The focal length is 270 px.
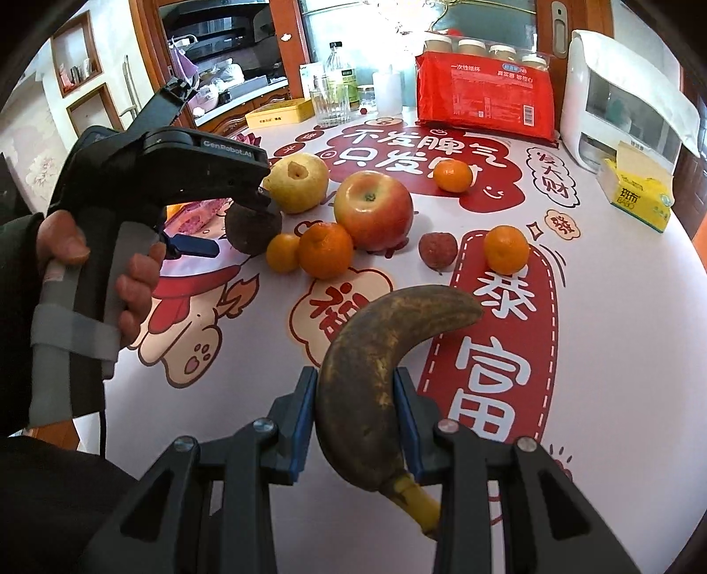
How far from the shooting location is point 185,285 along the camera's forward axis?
244 mm

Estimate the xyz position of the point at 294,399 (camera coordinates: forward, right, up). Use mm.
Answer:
(95, -23, -36)

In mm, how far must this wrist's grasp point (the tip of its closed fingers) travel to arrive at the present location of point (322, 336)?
68

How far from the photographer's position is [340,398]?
3.89 inches

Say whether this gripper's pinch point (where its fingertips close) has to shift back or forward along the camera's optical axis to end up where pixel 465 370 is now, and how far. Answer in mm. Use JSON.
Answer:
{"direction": "forward", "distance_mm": 33}

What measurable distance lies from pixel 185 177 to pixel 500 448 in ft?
0.627

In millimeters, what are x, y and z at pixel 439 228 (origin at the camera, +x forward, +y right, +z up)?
(245, 81, 73)

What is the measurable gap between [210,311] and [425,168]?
308mm

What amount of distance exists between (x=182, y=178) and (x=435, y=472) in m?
0.177

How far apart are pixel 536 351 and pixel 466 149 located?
1.139ft

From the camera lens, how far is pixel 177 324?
0.215 meters

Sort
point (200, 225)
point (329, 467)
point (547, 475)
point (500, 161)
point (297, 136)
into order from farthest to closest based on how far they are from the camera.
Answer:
point (297, 136) > point (500, 161) > point (200, 225) > point (329, 467) > point (547, 475)

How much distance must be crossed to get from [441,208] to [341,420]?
0.794 feet

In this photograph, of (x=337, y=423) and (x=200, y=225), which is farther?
(x=200, y=225)

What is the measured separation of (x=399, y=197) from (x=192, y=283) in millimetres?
218

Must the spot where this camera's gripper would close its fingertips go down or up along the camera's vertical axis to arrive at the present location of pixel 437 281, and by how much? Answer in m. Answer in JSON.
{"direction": "up", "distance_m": 0.054}

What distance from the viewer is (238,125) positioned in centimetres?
124.6

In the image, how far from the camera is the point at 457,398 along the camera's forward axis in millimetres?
152

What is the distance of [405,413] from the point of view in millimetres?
88

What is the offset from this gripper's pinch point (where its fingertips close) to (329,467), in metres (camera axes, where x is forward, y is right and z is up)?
(0.008, -0.016, -0.060)

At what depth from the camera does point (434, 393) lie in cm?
15.7

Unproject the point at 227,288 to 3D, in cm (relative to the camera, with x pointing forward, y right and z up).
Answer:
(23.2, -11.9, 1.4)

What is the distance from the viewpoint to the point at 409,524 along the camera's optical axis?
0.365ft

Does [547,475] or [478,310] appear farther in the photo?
[478,310]

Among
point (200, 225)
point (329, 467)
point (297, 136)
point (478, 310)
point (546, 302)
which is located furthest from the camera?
point (297, 136)

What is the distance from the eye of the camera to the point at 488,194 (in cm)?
27.4

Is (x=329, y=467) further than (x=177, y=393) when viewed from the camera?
No
